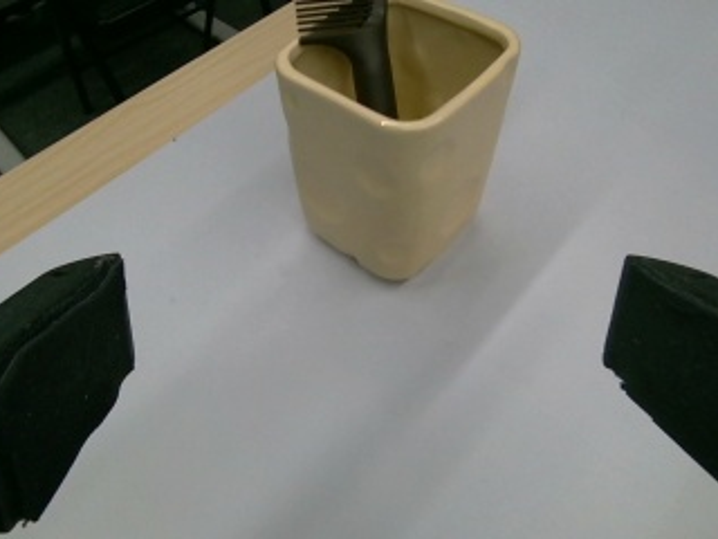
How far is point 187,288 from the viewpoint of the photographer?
0.862 feet

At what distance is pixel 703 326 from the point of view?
7.4 cm

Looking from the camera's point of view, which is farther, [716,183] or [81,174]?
[81,174]

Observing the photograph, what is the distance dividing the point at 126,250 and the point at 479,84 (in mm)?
213

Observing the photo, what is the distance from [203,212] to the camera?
0.967ft

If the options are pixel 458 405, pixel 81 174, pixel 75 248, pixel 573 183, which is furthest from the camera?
pixel 81 174

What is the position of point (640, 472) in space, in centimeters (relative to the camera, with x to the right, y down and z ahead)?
(11.7, 8.5, 20.8)

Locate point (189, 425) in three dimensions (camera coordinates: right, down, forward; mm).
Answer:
(-78, 72, 220)

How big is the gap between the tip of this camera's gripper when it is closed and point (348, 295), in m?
0.147

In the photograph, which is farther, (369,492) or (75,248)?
(75,248)

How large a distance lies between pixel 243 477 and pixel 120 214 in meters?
0.182

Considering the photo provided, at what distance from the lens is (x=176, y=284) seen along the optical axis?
0.264 meters

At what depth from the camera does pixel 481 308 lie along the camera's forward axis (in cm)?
25.3

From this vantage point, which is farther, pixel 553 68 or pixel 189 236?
pixel 553 68

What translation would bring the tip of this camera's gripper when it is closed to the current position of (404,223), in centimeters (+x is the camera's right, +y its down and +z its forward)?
(1.5, -2.7, 10.1)

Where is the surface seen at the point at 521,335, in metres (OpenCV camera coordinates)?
(0.080, 0.033, 0.244)

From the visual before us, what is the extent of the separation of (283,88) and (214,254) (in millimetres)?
113

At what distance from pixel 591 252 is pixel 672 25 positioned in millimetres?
251

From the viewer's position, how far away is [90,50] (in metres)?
0.931

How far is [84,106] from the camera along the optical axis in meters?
1.306

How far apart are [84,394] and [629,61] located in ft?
1.385

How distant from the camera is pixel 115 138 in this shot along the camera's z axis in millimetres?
369

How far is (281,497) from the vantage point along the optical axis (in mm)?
203

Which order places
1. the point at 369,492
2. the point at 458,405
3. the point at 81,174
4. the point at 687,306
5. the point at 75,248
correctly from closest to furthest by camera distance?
the point at 687,306 → the point at 369,492 → the point at 458,405 → the point at 75,248 → the point at 81,174

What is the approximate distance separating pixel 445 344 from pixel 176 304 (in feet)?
0.469

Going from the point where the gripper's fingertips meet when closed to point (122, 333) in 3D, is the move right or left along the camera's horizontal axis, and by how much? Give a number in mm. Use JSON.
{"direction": "left", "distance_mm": 48}

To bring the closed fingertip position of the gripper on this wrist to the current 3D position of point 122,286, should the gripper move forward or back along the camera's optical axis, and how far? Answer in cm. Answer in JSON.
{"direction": "back", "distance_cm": 2.5}
